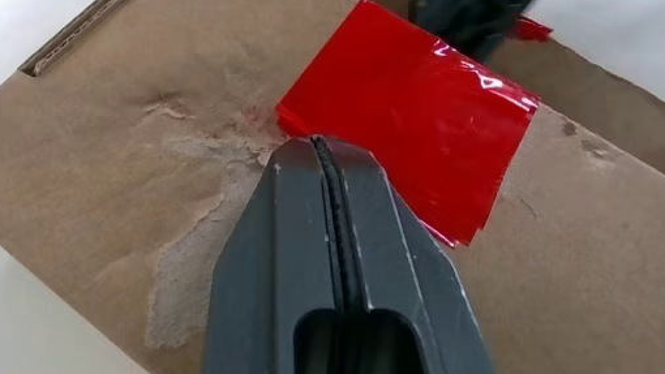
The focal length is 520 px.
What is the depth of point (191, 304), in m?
0.09
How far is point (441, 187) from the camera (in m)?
0.10
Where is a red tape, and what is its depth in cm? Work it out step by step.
Pixel: (407, 110)
Edges: (318, 52), (502, 178)
Apparent span = √((502 − 318)² + (178 − 52)²) = 223 px
True span ≈ 4.7 cm
Depth = focal length × true span ÷ apparent span = 520 × 4.7 ÷ 223 = 11.0 cm
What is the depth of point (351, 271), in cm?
6.3
